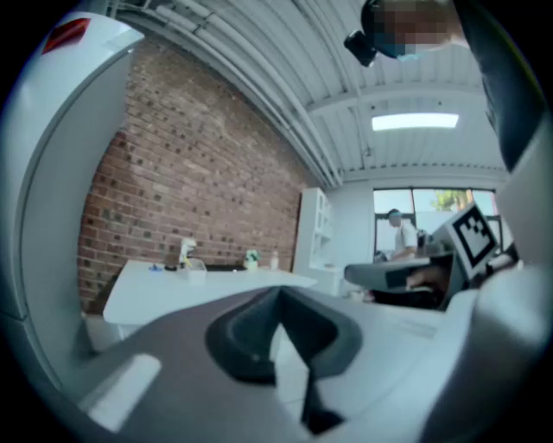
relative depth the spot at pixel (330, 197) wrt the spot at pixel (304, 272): 4.2 feet.
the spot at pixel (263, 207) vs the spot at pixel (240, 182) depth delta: 0.8 feet.
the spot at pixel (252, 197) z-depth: 4.1 feet.
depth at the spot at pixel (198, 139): 2.6 feet.
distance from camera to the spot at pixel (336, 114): 4.9 feet.
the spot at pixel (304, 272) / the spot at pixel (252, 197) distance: 3.8 feet.
